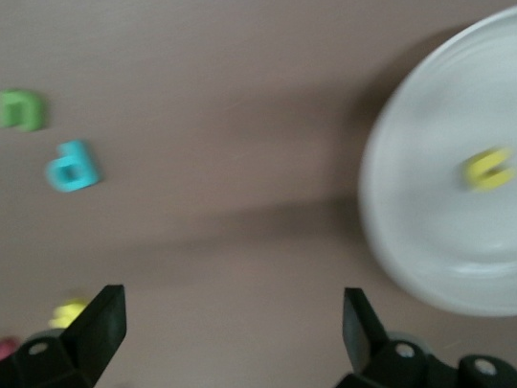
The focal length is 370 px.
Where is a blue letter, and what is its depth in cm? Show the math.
Pixel: (73, 172)
Opposite edges: (62, 143), (77, 189)
Size in the image = sqrt((77 - 62)**2 + (189 - 143)**2) = 48 px
True size ~ 3.1 cm
Depth = focal length * true size / size in the image = 370 * 3.1 / 48 = 23.9 cm
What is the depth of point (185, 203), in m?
0.257
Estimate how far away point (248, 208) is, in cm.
25.8
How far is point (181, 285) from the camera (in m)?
0.277
